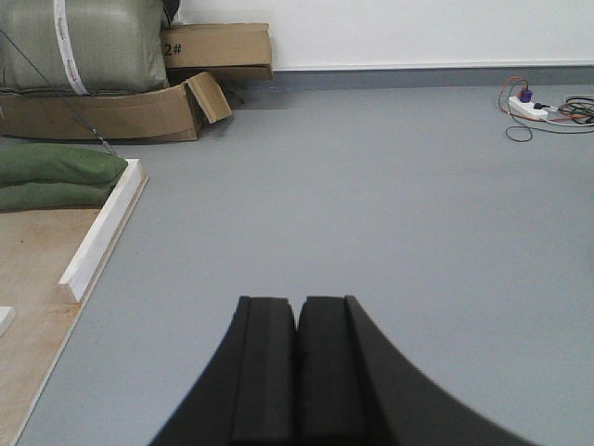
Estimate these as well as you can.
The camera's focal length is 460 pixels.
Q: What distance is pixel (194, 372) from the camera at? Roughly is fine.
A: That's 113 centimeters.
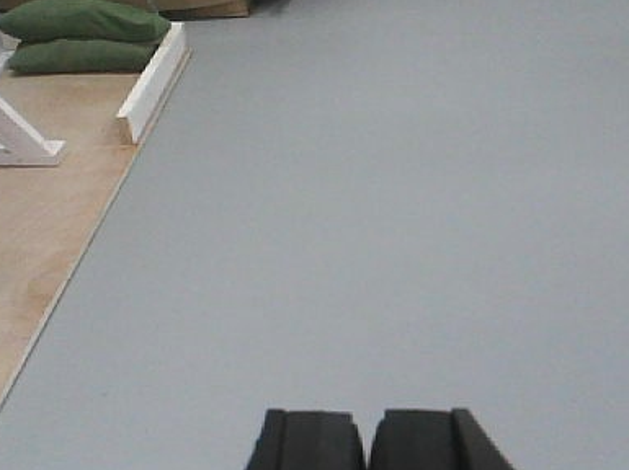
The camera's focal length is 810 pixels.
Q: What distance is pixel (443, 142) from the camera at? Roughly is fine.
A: That's 206 centimeters.
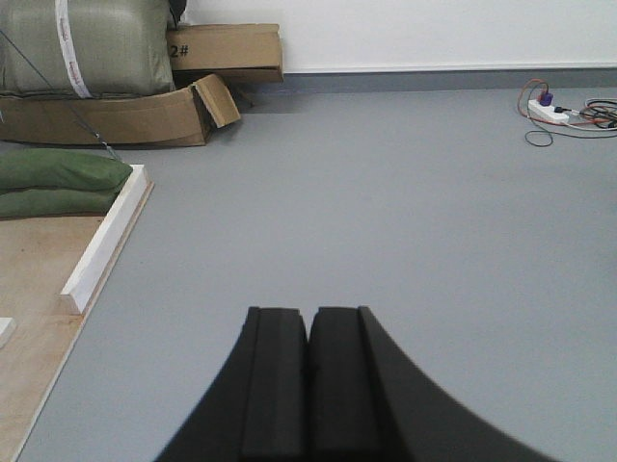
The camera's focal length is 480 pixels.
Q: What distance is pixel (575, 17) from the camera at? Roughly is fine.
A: That's 231 centimeters.
